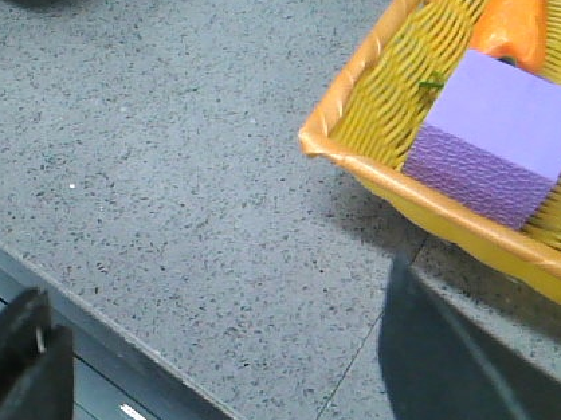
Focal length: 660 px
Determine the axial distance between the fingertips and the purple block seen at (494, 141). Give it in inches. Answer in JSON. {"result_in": 7.0}
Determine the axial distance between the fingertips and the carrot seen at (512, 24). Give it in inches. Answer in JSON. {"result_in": 11.1}
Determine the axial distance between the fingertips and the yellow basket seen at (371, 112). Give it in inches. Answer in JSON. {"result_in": 8.9}
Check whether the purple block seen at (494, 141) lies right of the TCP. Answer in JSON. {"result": true}
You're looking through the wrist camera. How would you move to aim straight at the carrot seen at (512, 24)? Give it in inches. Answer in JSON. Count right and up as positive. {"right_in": 6.6, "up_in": 0.2}
